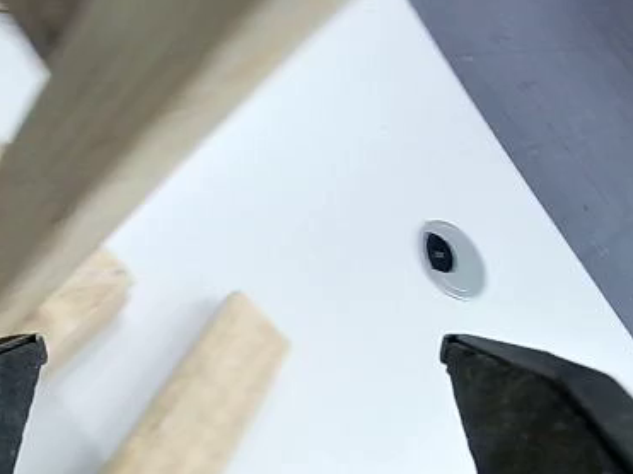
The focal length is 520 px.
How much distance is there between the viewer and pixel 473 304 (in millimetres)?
332

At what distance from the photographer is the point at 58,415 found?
0.17 m

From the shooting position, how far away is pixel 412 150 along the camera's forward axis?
37.9 cm

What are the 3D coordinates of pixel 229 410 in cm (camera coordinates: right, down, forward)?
(-3.2, 6.5, 18.6)

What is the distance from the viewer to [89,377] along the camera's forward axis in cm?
18.4

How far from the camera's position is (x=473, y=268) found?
34.9 centimetres

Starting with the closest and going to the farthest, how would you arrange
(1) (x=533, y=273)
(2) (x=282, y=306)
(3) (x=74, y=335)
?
(3) (x=74, y=335) < (2) (x=282, y=306) < (1) (x=533, y=273)

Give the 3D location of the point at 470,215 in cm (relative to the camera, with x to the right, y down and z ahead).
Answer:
(10.3, -1.3, 37.7)

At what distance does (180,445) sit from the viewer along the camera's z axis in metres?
0.17

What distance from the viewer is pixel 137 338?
203 millimetres

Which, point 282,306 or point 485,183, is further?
point 485,183

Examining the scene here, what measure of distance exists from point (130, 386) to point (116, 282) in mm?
42

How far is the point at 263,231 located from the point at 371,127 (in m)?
0.13

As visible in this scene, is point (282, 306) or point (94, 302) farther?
point (282, 306)

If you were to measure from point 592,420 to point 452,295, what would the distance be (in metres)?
0.27

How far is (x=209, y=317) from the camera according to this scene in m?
0.23

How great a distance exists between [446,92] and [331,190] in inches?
7.00

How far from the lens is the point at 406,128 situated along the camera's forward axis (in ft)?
1.28

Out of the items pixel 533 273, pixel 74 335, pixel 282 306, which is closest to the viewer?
pixel 74 335

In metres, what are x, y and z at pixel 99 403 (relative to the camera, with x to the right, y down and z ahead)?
(-0.082, 0.062, 0.181)

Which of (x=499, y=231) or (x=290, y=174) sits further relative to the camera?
(x=499, y=231)

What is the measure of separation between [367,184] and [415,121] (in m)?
0.09

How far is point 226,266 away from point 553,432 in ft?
0.63
